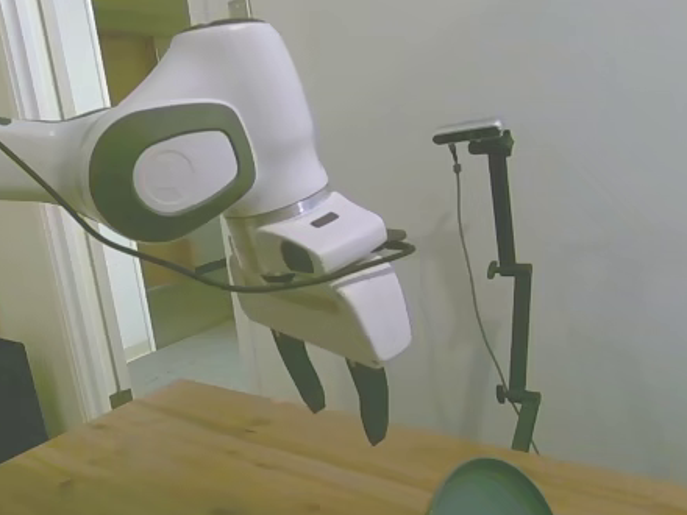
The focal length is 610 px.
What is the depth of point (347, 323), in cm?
45.6
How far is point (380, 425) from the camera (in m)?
0.53
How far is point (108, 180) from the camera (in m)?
0.39
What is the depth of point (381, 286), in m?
0.44
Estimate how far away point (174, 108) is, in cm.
39.5
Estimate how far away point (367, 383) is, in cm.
49.8
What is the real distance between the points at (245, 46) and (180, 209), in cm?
12.0
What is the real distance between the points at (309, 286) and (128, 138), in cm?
17.8
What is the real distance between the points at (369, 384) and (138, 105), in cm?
27.5
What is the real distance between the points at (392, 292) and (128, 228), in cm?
18.9
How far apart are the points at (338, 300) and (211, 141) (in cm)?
14.7
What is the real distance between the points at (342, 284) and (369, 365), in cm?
9.5
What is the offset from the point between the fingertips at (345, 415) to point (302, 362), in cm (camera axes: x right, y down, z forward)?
-4.0, -4.8, 1.3
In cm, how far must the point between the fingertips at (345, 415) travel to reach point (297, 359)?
6.9
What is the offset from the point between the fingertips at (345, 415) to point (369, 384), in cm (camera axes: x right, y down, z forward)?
1.0, -3.7, -7.0
